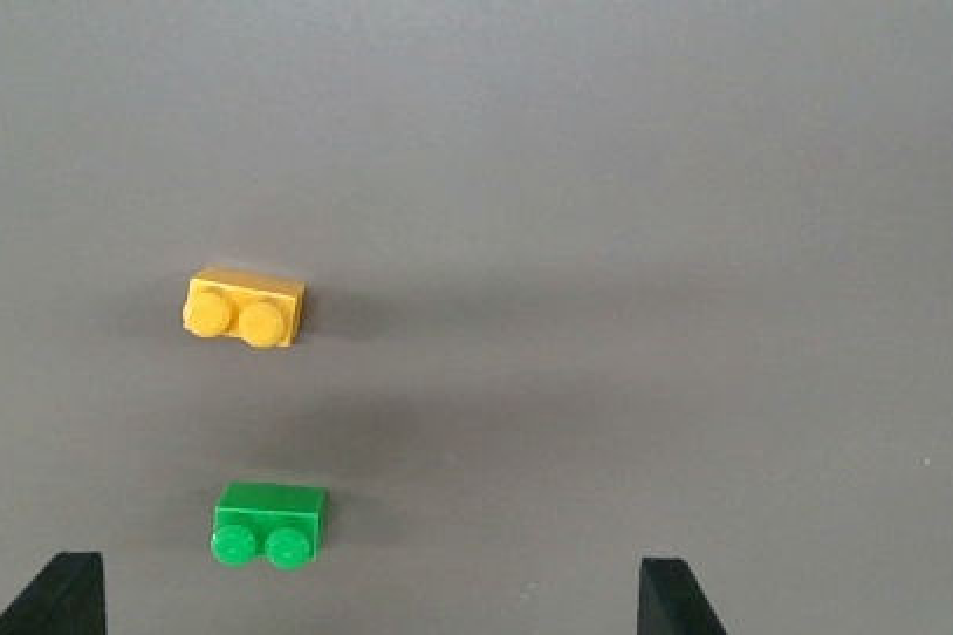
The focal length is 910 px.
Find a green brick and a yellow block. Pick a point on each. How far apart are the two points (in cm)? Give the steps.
Green brick: at (272, 523), depth ~ 54.6 cm
Yellow block: at (247, 310), depth ~ 51.2 cm
Difference in the image plane ~ 13.2 cm
Depth difference = 54.6 - 51.2 = 3.4 cm
Total distance = sqrt(difference in the image plane**2 + depth difference**2) = sqrt(13.2**2 + 3.4**2) = 13.6 cm
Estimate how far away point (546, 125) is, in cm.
54.8
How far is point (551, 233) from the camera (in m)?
0.559
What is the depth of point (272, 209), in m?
0.556
